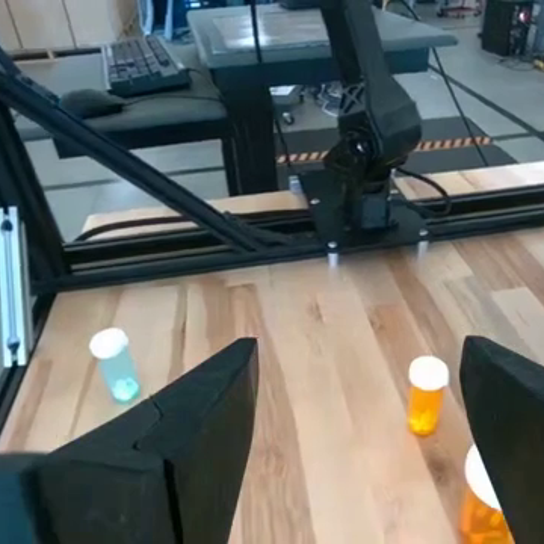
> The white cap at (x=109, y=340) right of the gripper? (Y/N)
N.
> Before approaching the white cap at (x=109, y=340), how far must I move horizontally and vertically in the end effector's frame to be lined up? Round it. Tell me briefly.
Move 17 cm to the left and 13 cm down.
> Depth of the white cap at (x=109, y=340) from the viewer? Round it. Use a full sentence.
Looking through the camera, the white cap at (x=109, y=340) is about 38 cm away.
